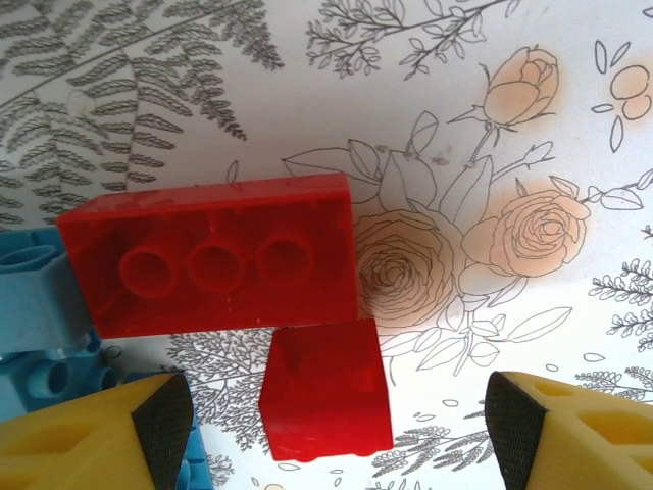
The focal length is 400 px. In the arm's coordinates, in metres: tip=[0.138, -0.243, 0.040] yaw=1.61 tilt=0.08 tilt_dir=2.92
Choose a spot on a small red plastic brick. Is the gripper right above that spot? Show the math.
Small red plastic brick: at (322, 403)
Where the gripper would land: (337, 379)
Gap right in the picture: about -0.004 m
Gap up in the picture: about -0.004 m
Picture right, in the arm's axes = (cos(yaw), sin(yaw)) = (cos(1.61), sin(1.61)) = (-0.039, 0.999)
Picture up, in the arm's axes = (-sin(yaw), cos(yaw)) = (-0.999, -0.039)
Move = gap right * picture right + gap up * picture up = -0.004 * (-0.039, 0.999) + (-0.004) * (-0.999, -0.039) = (0.004, -0.004) m
Target = tip + move = (0.138, -0.243) + (0.004, -0.004) = (0.142, -0.247) m
Length of the move = sqrt(0.004^2 + (-0.004)^2) = 0.006 m
Lined up (within 0.02 m)? 0.006 < 0.02, so yes
